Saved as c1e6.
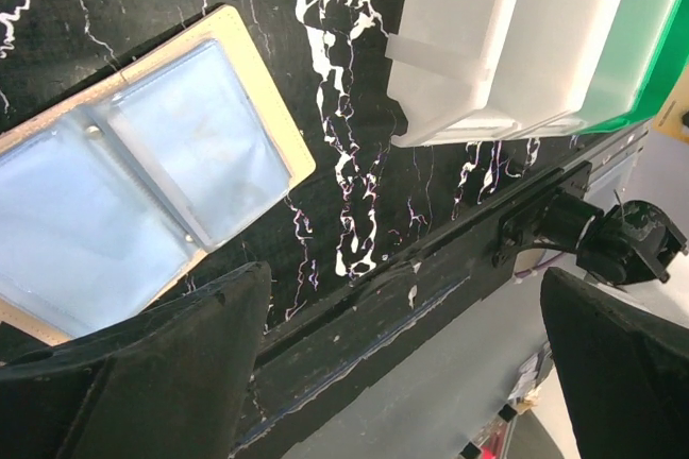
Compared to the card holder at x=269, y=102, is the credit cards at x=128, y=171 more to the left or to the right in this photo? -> left
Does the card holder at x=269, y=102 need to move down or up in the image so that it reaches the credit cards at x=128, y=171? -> down
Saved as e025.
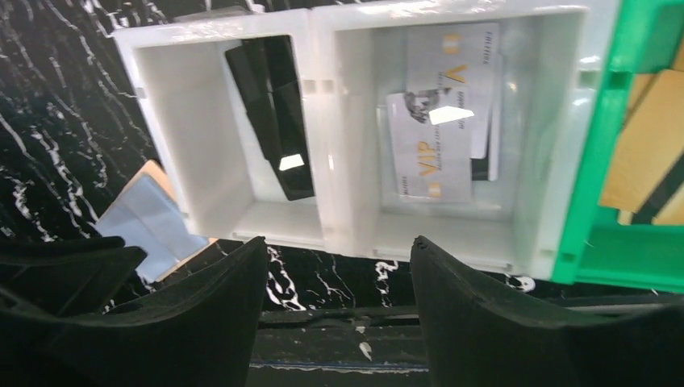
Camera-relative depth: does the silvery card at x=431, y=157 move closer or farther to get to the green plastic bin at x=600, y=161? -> closer
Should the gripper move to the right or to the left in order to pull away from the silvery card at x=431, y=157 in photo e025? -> left
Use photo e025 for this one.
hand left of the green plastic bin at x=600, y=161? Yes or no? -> yes
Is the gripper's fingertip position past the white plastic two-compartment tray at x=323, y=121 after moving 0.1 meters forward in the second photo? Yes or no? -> yes
